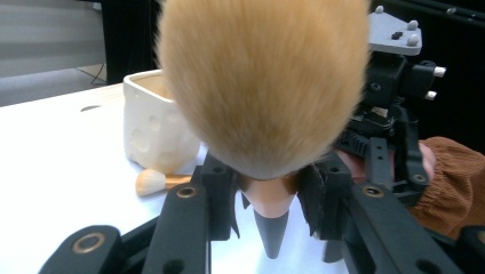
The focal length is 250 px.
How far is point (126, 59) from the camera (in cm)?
115.4
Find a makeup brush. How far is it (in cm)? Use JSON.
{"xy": [263, 59], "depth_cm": 4.9}
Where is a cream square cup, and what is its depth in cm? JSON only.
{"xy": [163, 144], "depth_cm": 28.4}
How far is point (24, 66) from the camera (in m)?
1.211
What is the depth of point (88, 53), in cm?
144.5
